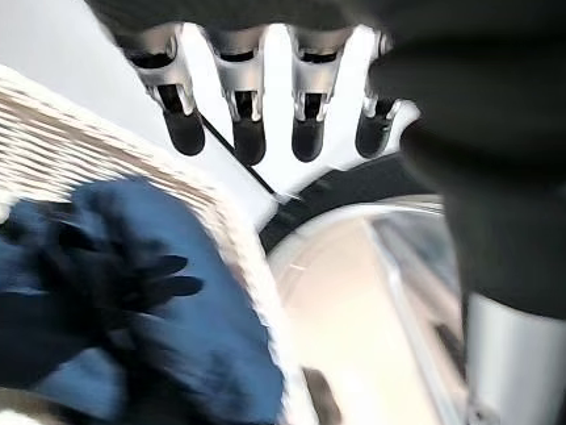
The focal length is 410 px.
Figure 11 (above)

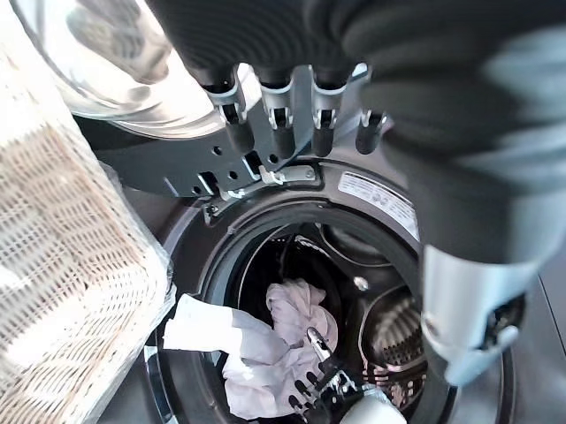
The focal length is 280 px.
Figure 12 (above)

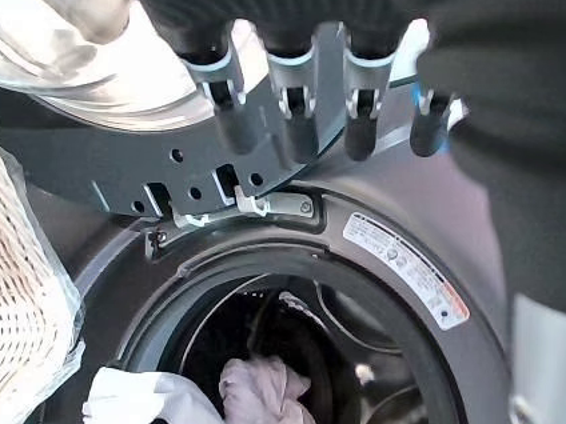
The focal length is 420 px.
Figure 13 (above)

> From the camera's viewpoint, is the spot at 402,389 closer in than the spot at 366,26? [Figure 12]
No.
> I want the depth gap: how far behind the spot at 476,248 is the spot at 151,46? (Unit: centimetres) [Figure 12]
The spot at 151,46 is more remote from the camera than the spot at 476,248 by 16.4 cm.
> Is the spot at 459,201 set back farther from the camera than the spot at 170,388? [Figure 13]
No.
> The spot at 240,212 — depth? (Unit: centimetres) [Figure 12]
The distance from the camera to the spot at 240,212 is 39.5 cm.
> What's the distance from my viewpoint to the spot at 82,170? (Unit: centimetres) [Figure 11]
Seen from the camera, the spot at 82,170 lies at a depth of 28.5 cm.
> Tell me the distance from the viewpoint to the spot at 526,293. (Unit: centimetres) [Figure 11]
The scene depth at the spot at 526,293 is 6.5 cm.
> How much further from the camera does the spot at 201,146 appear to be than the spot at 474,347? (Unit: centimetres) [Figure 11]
The range offset of the spot at 201,146 beyond the spot at 474,347 is 9.1 cm.
